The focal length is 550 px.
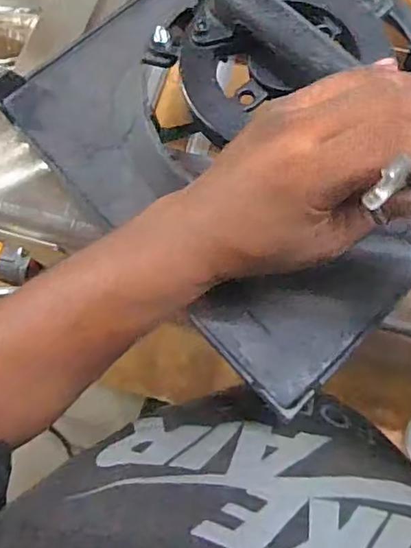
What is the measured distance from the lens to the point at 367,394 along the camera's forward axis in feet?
2.15

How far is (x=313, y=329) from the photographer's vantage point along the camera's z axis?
0.34m

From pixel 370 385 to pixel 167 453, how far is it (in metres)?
0.39

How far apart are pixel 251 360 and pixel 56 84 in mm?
242

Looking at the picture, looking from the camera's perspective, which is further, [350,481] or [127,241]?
[350,481]

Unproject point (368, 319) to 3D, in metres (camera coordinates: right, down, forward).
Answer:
(0.099, 0.026, 0.332)

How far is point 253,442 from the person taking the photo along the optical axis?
1.146 ft

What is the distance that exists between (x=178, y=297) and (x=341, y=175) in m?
0.11

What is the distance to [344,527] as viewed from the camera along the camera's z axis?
283mm

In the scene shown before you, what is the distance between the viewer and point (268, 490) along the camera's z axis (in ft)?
0.99

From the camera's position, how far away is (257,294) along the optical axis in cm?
34.6

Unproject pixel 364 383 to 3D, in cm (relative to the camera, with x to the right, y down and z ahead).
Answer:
(18.9, 12.5, 65.8)

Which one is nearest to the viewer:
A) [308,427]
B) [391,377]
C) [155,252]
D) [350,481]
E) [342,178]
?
[342,178]

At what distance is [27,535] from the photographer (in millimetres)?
269

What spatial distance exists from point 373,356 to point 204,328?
0.37 meters

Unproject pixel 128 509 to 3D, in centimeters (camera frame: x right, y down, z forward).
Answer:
(-3.3, 10.5, 27.4)

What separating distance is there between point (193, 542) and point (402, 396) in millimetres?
444

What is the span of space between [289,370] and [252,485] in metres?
0.06

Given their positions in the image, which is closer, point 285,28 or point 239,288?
point 285,28

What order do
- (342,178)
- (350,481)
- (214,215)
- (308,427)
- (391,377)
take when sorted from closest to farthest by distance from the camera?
1. (342,178)
2. (214,215)
3. (350,481)
4. (308,427)
5. (391,377)

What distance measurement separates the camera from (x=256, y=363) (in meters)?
0.34

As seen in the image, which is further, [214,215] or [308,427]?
[308,427]

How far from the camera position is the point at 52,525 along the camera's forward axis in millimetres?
273
